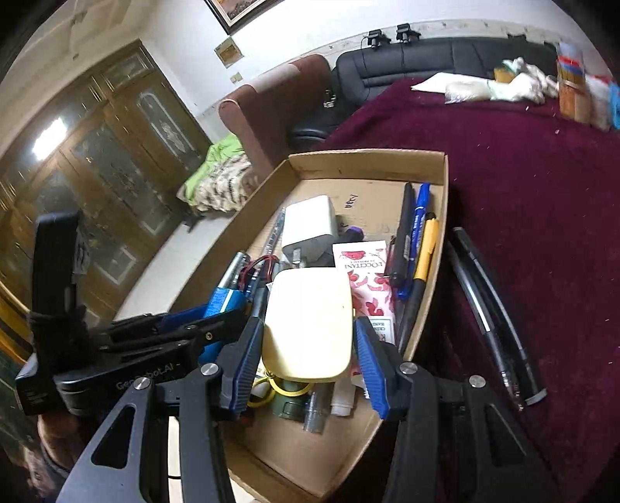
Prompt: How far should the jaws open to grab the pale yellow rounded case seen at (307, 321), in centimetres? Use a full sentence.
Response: The true width of the pale yellow rounded case seen at (307, 321) is 4.3 cm.

